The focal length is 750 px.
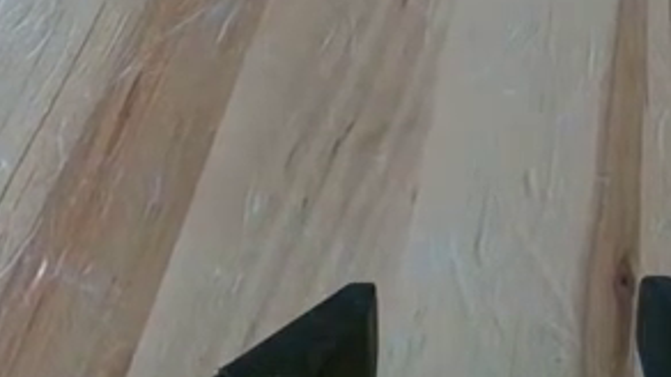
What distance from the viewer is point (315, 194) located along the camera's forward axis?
5.92 inches

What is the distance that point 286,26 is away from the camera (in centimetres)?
17.4

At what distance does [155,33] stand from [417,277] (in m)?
0.086

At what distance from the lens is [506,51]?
6.40 inches

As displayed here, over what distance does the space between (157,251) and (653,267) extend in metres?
0.094

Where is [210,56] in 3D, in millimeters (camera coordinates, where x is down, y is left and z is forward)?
(-30, 27, 172)

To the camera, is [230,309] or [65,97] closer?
[230,309]

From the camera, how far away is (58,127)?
0.547 ft

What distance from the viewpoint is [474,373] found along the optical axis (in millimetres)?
128

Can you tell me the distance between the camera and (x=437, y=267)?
139mm

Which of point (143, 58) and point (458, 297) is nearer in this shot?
point (458, 297)

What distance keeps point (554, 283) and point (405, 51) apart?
0.063 meters

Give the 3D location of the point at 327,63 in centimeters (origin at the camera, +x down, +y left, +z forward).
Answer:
(-2.8, 0.1, 16.7)

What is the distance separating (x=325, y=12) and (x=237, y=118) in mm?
34

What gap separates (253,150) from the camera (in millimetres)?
157

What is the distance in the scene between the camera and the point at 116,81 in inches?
6.74

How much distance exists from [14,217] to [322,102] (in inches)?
2.57

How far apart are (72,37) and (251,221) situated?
0.067m

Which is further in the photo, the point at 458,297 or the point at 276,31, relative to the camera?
the point at 276,31

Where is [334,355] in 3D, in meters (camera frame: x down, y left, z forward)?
(0.018, 0.000, 0.080)

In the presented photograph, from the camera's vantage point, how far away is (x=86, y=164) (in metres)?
0.161
